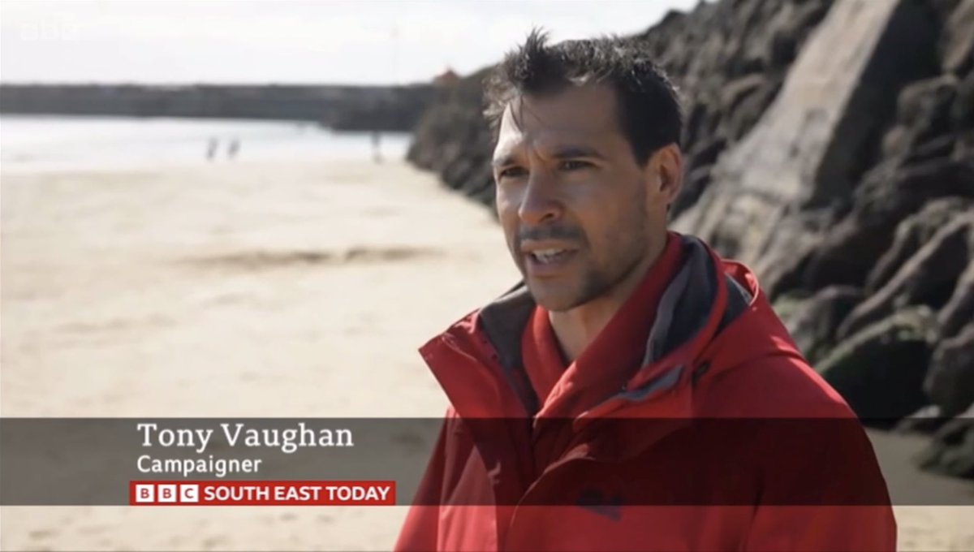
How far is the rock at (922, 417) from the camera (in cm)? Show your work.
Edge pixels: (896, 432), (939, 406)
Real size: about 29.0 cm
Size in the image = sqrt((939 - 896)^2 + (432 - 406)^2) = 50 px
Focal length: about 1240 px
Depth = focal length * real size / size in the image = 1240 * 29.0 / 50 = 719.2 cm
